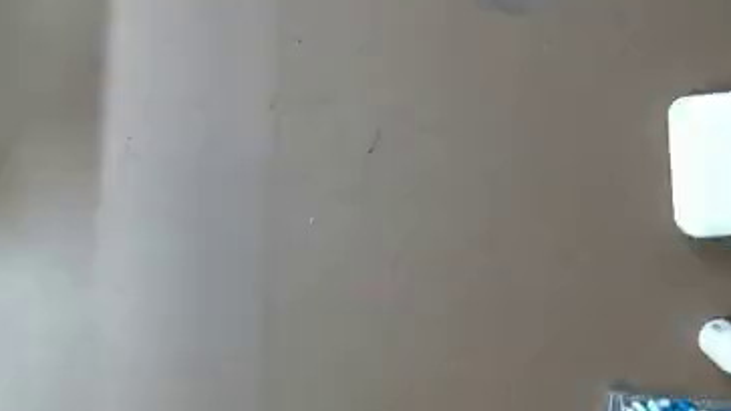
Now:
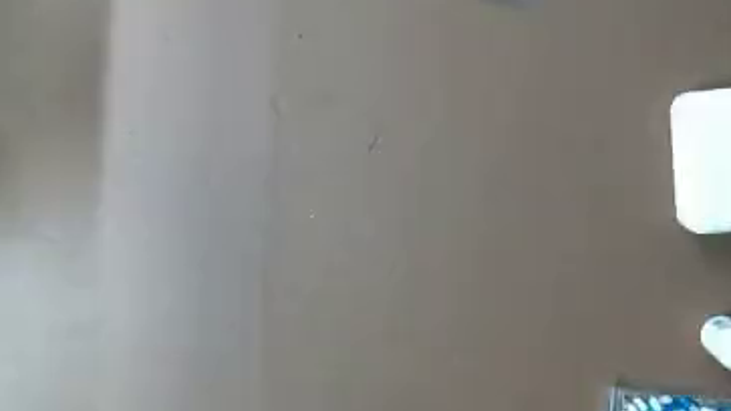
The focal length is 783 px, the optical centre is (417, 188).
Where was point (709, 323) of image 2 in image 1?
[707, 327]
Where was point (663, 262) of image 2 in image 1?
[661, 266]
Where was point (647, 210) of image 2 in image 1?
[645, 215]
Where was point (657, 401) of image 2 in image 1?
[655, 405]
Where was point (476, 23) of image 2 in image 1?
[474, 27]
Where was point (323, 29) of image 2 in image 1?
[321, 32]
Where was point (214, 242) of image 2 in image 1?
[213, 245]
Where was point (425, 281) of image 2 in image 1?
[424, 284]
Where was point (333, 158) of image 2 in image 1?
[331, 161]
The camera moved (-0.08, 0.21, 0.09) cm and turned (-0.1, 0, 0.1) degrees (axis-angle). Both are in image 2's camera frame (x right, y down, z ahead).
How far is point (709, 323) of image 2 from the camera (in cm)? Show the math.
In image 1: (707, 327)
Lens distortion: small
Corrected for the turn = (707, 327) rotated by (0.1, 0, -0.1) degrees = (707, 325)
Shift in x = 707 - 709 = -2 px, too small to triangulate
Depth by eye ≈ 62.2 cm
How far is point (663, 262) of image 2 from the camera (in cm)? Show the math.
In image 1: (661, 266)
Lens distortion: small
Corrected for the turn = (661, 266) rotated by (0.1, 0, -0.1) degrees = (661, 264)
Shift in x = 661 - 663 = -2 px, too small to triangulate
Depth by eye ≈ 62.5 cm
